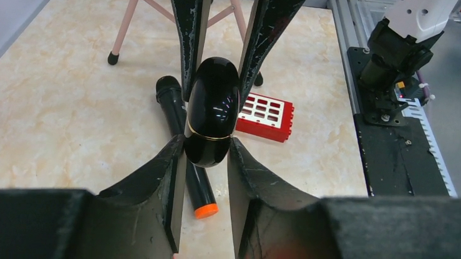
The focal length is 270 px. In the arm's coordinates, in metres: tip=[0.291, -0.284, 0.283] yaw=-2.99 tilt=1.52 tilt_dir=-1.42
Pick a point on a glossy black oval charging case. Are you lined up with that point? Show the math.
Glossy black oval charging case: at (211, 111)
Going straight down, the gripper lands at: (209, 243)
Gap right in the picture ~ 0.003 m
Gap up in the picture ~ -0.007 m (as if seen from straight overhead; perspective puts the point's pixel above the landing spot)
Picture right, in the arm's axes = (cos(yaw), sin(yaw)) = (cos(-2.99), sin(-2.99)) = (-0.989, -0.151)
Picture up, in the arm's axes = (-sin(yaw), cos(yaw)) = (0.151, -0.989)
Move = gap right * picture right + gap up * picture up = 0.003 * (-0.989, -0.151) + (-0.007) * (0.151, -0.989) = (-0.004, 0.006) m
Goal = tip + move = (0.291, -0.284) + (-0.004, 0.006) = (0.287, -0.278) m
Distance to move = sqrt((-0.004)**2 + 0.006**2) = 0.007 m
Lined up (within 0.02 m)? 0.007 < 0.02, so yes
